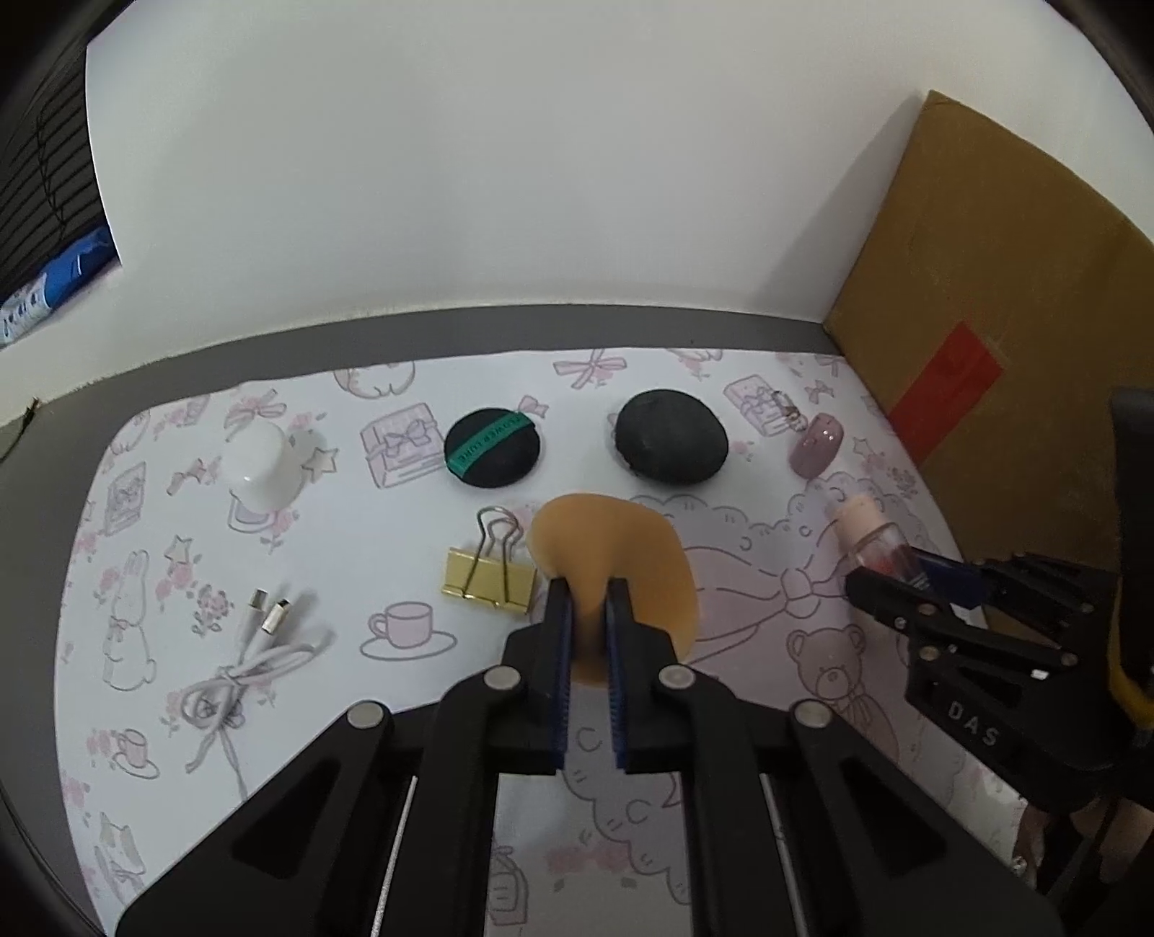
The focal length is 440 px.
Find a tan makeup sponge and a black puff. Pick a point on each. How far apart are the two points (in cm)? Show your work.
Tan makeup sponge: at (586, 541), depth ≈ 12.2 cm
Black puff: at (667, 434), depth ≈ 19.2 cm
Difference in the image plane ≈ 5.1 cm
Depth difference = 19.2 - 12.2 = 7.0 cm
Distance = √(difference in the image plane² + depth difference²) = √(5.1² + 7.0²) = 8.7 cm
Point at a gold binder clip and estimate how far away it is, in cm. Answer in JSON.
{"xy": [503, 584], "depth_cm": 14.8}
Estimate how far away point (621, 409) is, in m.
0.204
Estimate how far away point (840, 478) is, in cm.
21.2
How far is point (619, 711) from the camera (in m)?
0.072
